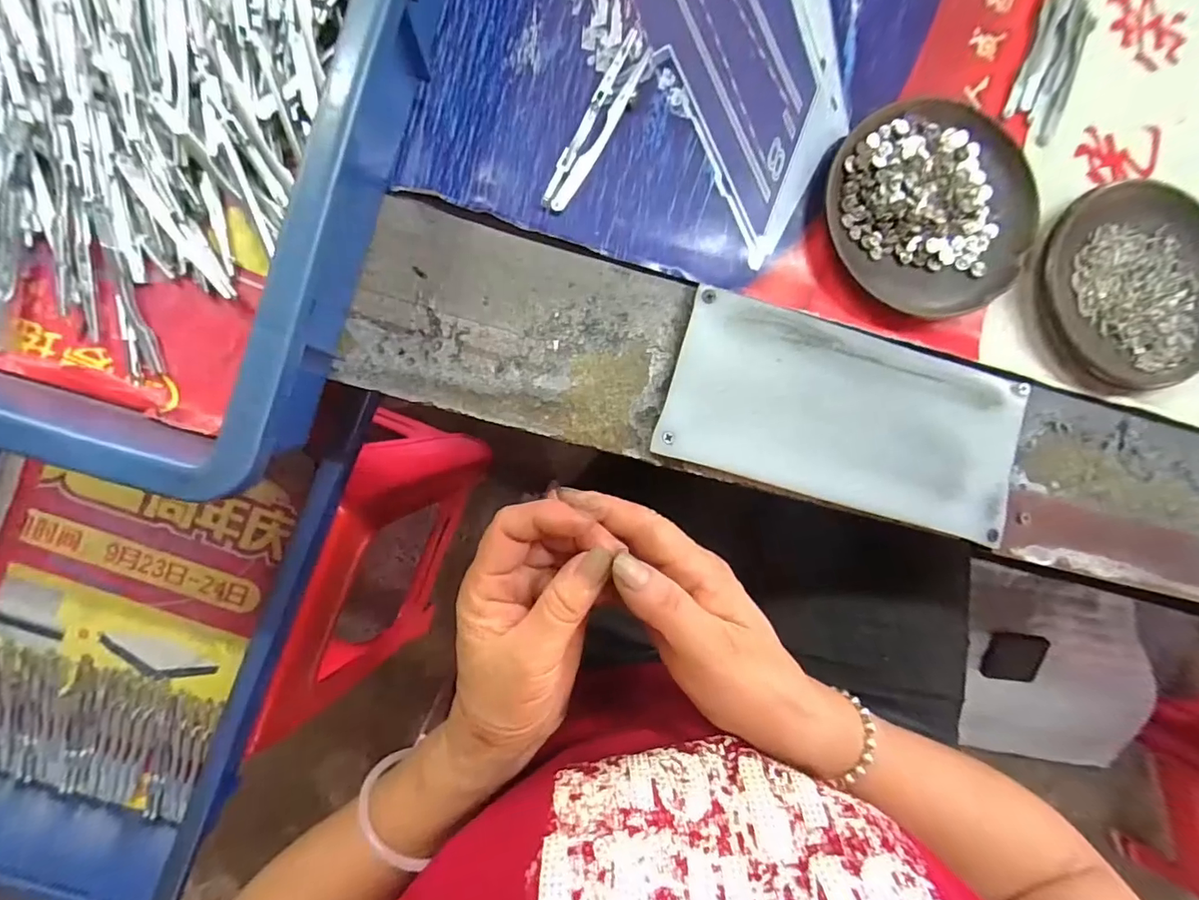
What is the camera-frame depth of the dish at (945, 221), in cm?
28.0
